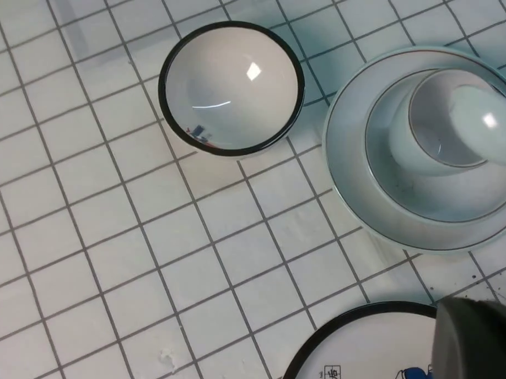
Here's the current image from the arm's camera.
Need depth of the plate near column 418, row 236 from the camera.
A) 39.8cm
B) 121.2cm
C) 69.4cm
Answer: A
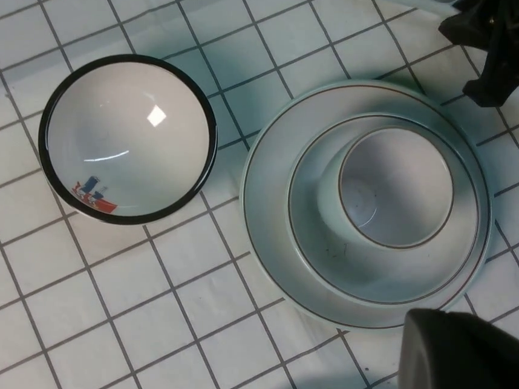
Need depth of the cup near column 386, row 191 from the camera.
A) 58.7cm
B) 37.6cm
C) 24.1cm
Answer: B
